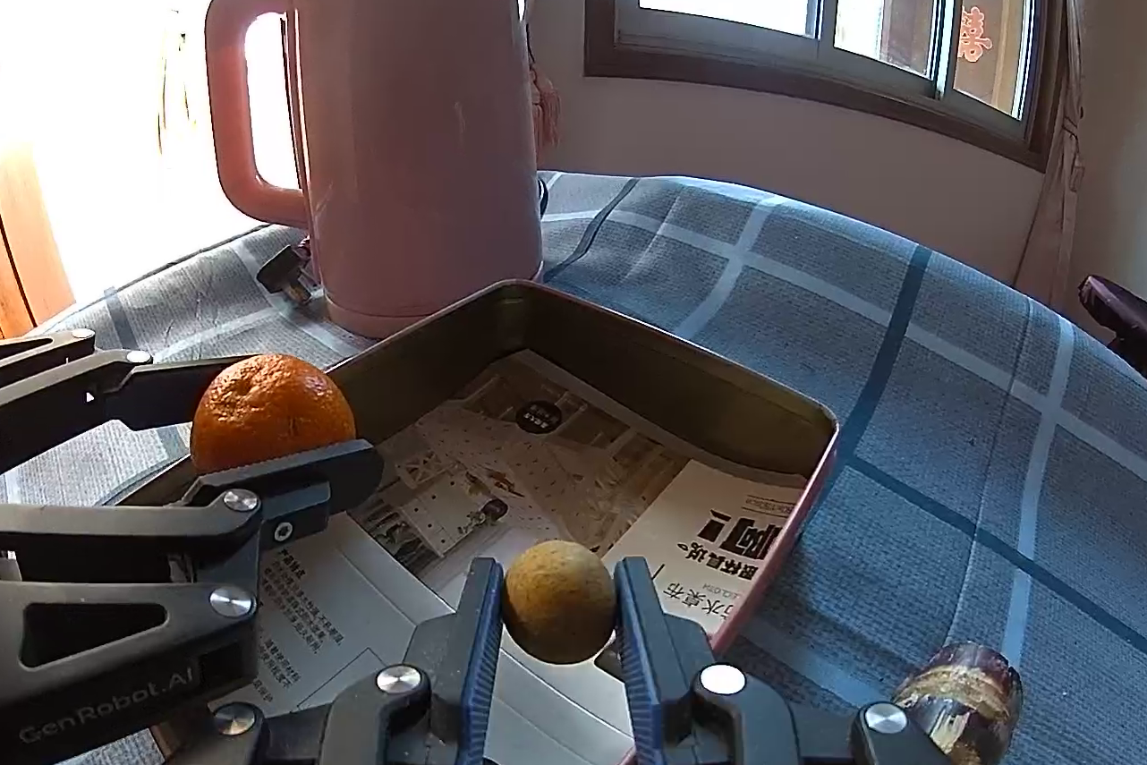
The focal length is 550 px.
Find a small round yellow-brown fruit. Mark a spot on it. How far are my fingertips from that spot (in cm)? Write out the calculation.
Where the fingertips would meet: at (557, 583), depth ≈ 12.9 cm
Small round yellow-brown fruit: at (558, 606), depth ≈ 10.5 cm
Forward = object depth − fingertip depth = 10.5 − 12.9 = -2.4 cm
Right of the fingertips ≈ 0.0 cm
Down from the fingertips ≈ -0.2 cm
Straight-line distance = √(forward² + right² + down²) = √((-2.4)² + 0.0² + (-0.2)²) = 2.4 cm
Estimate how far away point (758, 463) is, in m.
0.19
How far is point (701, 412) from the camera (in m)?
0.20
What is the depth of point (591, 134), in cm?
95.9
